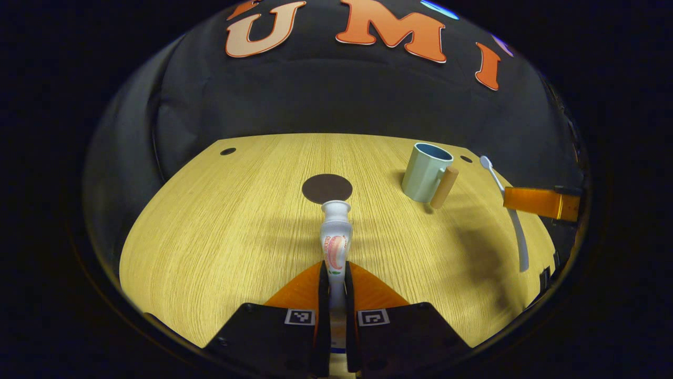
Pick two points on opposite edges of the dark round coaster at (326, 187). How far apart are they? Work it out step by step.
Real span ≈ 10.8 cm
Edge pixels: (302, 192), (351, 184)
Span in pixels = √((351 − 302)² + (192 − 184)²) = 50 px
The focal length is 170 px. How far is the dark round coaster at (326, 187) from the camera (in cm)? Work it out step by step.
Depth = focal length × real span / span in pixels = 170 × 10.8 / 50 = 36.7 cm
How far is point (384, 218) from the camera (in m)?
0.298
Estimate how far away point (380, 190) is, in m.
0.364
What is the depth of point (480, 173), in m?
0.466
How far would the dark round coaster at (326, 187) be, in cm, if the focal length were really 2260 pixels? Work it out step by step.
Depth = focal length × real span / span in pixels = 2260 × 10.8 / 50 = 488.2 cm
